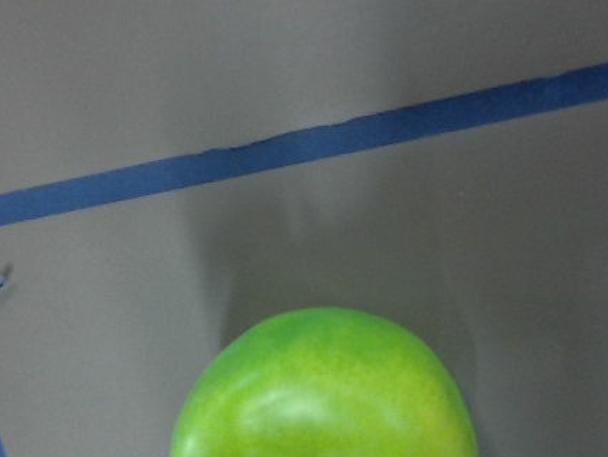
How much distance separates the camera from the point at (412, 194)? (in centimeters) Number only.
19.3
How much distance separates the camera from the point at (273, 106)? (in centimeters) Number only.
19.5
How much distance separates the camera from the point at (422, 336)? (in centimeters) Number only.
20.0
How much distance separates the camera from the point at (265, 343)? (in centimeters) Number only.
17.0
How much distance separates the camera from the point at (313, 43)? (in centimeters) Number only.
19.0
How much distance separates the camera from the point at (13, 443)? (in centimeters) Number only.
22.6
